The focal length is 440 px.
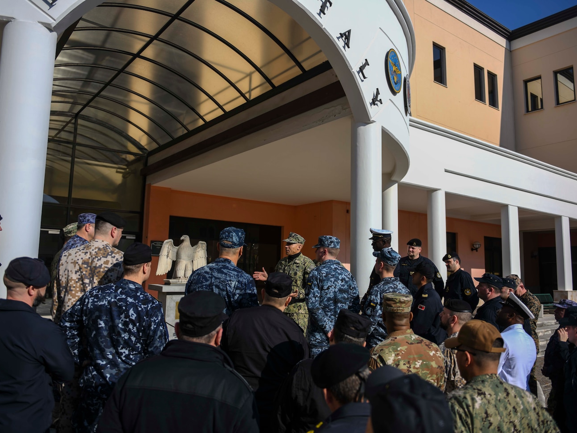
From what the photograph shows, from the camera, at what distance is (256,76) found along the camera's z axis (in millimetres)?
8596

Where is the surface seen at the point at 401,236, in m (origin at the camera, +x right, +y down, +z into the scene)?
(4.16, 0.72, 16.22)

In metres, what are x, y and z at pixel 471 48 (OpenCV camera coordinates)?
(7.28, -6.67, 17.43)

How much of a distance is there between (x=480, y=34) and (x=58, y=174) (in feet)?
54.7

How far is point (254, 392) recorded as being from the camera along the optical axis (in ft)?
8.87

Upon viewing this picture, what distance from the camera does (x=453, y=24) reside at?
657 inches

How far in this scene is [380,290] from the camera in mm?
3800

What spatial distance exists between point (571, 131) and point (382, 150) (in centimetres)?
1403

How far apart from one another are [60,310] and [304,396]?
209 cm

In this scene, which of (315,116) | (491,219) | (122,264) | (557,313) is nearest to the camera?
(122,264)

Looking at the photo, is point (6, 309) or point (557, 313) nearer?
point (6, 309)

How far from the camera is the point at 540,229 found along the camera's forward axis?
19.2 metres

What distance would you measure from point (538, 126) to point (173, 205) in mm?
15963

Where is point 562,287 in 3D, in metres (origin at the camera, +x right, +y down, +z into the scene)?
(9.58, 2.49, 15.32)

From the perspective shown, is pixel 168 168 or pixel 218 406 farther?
pixel 168 168

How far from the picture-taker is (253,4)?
691 cm

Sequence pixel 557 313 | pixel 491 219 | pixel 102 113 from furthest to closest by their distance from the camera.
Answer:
pixel 491 219 → pixel 102 113 → pixel 557 313

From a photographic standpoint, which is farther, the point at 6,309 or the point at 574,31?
the point at 574,31

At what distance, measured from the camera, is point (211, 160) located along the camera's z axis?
1030cm

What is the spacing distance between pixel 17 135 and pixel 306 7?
3719 mm

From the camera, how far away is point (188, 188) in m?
13.9

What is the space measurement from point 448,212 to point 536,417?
52.8 ft

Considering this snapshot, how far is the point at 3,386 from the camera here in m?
2.21
